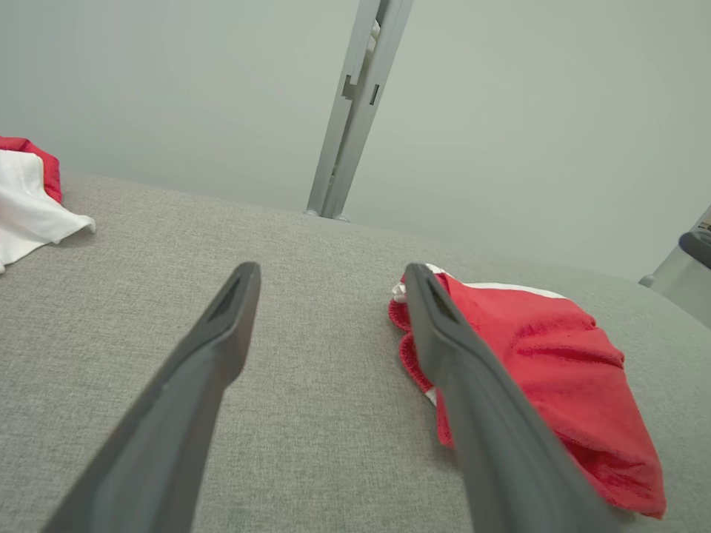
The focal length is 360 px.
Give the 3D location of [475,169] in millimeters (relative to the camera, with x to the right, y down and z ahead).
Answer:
(248, -201, 765)

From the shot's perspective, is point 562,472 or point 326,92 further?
point 326,92

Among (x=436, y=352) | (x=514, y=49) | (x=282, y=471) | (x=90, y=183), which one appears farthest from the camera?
(x=514, y=49)

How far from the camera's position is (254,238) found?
1.110 feet

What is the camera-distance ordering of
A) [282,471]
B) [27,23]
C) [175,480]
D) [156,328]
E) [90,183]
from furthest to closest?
[27,23]
[90,183]
[156,328]
[282,471]
[175,480]

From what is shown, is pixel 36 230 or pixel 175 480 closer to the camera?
pixel 175 480

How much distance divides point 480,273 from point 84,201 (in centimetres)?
41.9

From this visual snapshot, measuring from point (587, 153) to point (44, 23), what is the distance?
1015mm

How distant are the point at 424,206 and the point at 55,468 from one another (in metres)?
0.74

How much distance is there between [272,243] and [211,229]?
6.0 cm

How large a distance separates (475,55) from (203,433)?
0.73 metres

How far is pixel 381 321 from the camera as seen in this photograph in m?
0.29

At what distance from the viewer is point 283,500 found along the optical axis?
0.17 metres

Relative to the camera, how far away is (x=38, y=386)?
0.551 feet

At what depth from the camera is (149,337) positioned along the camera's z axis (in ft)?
0.69

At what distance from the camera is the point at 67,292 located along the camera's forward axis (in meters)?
0.22

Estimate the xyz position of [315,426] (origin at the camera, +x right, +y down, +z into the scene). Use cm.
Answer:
(-2.2, 9.0, 20.4)

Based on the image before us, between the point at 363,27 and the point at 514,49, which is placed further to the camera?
the point at 514,49

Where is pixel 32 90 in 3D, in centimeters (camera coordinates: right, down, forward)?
(-51.7, -28.3, 50.8)

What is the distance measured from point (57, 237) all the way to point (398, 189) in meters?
0.61

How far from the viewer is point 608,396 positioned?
0.761ft

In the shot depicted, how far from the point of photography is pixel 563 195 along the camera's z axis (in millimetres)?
846

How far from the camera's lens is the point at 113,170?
609 mm
